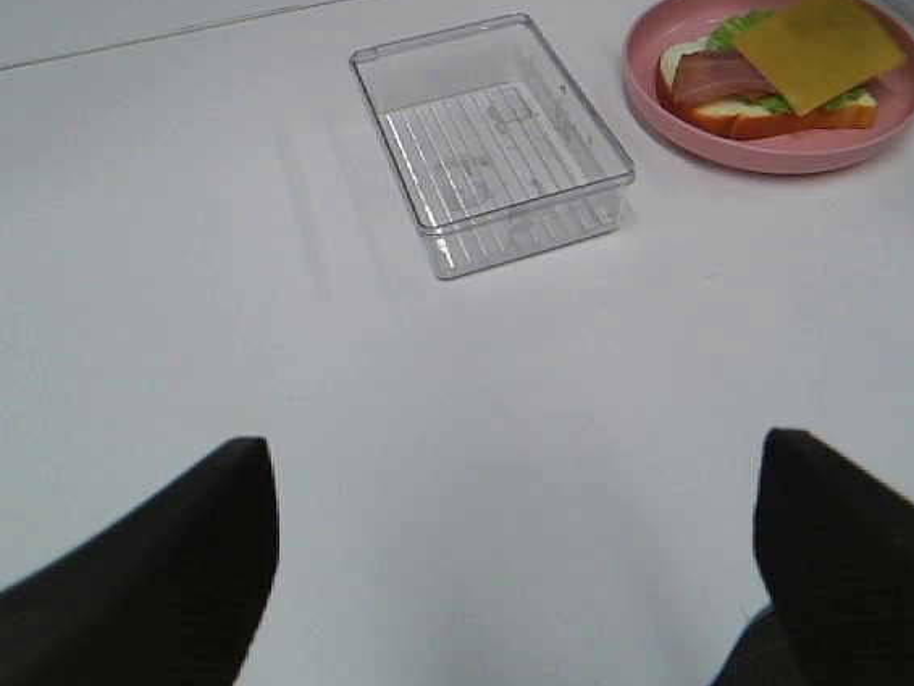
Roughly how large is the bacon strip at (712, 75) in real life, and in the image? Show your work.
True size ≈ 5.7 cm
Opposite edges: (672, 82), (755, 69)
Size in pixels = √((755 − 672)² + (82 − 69)²) = 84 px
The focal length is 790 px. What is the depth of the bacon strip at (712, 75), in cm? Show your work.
Depth = focal length × true size ÷ size in pixels = 790 × 5.7 ÷ 84 = 53.6 cm
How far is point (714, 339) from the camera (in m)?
0.442
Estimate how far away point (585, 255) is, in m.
0.487
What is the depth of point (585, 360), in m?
0.435
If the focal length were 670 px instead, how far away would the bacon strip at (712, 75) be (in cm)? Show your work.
Depth = focal length × true size ÷ size in pixels = 670 × 5.7 ÷ 84 = 45.5 cm
